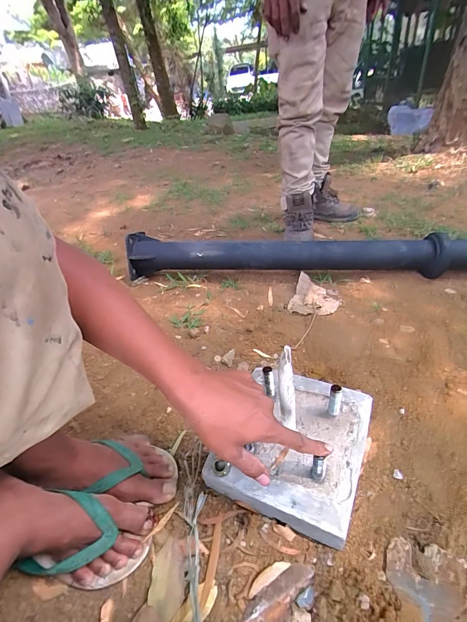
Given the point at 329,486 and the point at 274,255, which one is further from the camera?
the point at 274,255

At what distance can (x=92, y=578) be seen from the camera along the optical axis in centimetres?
39.6

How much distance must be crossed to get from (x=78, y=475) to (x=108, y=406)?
17.7cm

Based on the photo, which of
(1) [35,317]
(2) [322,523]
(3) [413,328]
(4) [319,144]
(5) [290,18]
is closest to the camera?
(1) [35,317]

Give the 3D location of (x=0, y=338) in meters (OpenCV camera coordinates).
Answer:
(-0.147, 0.017, 0.197)

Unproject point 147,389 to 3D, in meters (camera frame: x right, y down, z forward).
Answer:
(-0.169, 0.154, 0.616)

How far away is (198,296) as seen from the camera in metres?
0.928

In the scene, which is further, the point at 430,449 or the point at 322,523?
the point at 430,449

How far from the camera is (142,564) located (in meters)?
0.410

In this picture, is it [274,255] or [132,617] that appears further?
[274,255]

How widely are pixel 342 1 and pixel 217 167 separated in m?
1.656

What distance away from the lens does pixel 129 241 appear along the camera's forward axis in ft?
3.205

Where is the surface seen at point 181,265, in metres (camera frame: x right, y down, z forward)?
(-0.168, -0.146, 1.007)

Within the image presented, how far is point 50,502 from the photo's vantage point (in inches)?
14.71

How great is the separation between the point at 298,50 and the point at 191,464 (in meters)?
1.146

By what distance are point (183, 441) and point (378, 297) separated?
2.165 ft

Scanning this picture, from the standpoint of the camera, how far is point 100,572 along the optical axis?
1.311ft

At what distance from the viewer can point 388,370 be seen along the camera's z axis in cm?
64.7

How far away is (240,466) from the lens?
33.7 centimetres

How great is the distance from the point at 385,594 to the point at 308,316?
21.51 inches

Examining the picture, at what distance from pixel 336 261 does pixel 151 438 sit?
0.705 metres

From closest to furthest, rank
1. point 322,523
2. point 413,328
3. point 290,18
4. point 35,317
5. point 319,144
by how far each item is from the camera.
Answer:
point 35,317 < point 322,523 < point 413,328 < point 290,18 < point 319,144

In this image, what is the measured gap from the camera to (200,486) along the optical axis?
1.518ft
